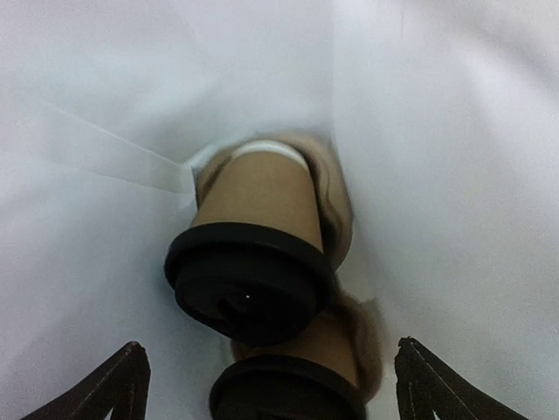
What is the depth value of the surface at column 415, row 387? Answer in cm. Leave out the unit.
7.8
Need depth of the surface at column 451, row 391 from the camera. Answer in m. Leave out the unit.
0.059
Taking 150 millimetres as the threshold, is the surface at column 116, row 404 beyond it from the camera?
No
